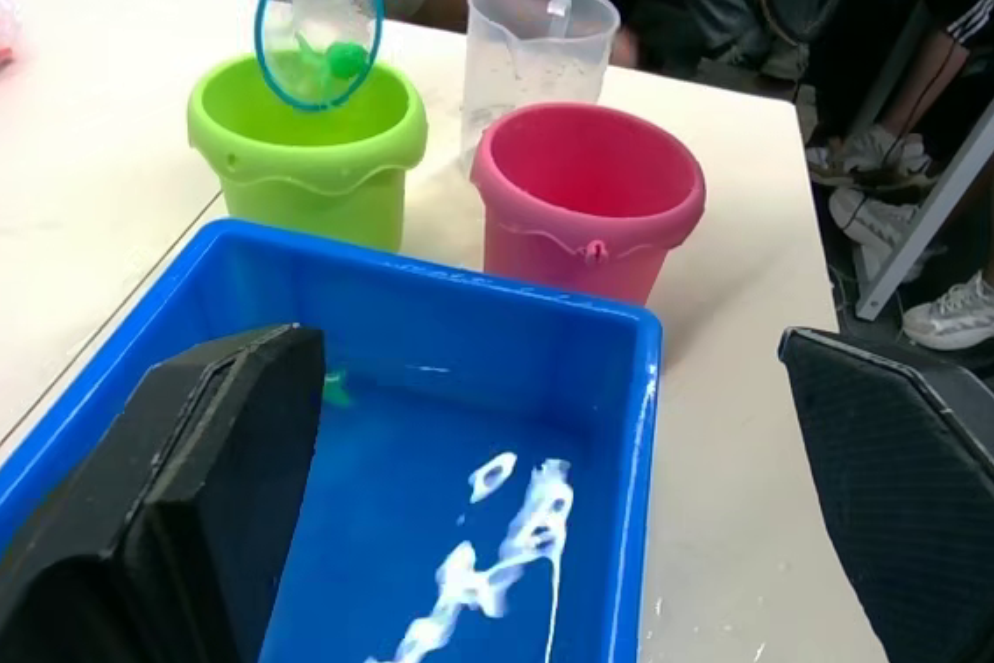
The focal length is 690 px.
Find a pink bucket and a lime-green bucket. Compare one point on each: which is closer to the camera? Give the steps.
Pink bucket: pixel (593, 192), depth: about 37.4 cm
Lime-green bucket: pixel (300, 171), depth: about 29.5 cm
Comparison: 29.5 < 37.4
Closer to the camera: lime-green bucket
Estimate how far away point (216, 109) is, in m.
0.333
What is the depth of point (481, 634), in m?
0.246
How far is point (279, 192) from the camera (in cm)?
30.3
